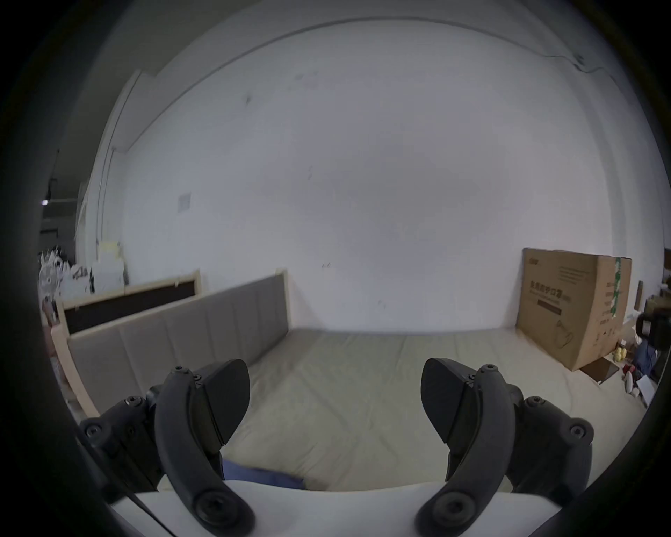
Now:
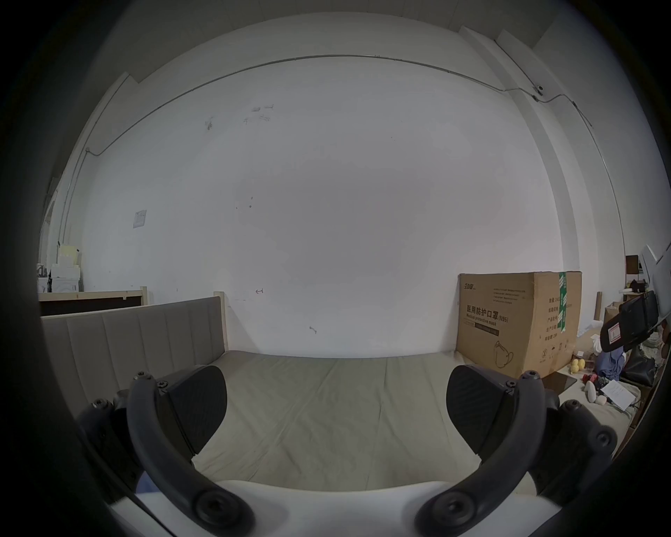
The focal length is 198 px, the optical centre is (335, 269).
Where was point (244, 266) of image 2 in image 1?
[307, 242]
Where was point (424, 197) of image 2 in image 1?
[488, 167]
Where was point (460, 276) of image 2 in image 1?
[524, 250]
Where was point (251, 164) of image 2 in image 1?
[303, 135]
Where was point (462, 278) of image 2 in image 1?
[526, 252]
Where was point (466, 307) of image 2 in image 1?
[530, 283]
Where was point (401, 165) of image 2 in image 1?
[463, 133]
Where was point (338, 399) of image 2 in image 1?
[417, 377]
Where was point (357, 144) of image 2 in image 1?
[415, 111]
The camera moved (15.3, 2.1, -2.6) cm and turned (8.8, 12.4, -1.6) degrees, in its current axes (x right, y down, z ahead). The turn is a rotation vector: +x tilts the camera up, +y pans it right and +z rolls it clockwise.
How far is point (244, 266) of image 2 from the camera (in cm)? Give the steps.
In image 1: (307, 242)
Lens distortion: too large to triangulate
Estimated depth ≈ 115.4 cm
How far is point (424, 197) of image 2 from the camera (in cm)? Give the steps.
In image 1: (488, 167)
Lens distortion: too large to triangulate
Estimated depth ≈ 113.5 cm
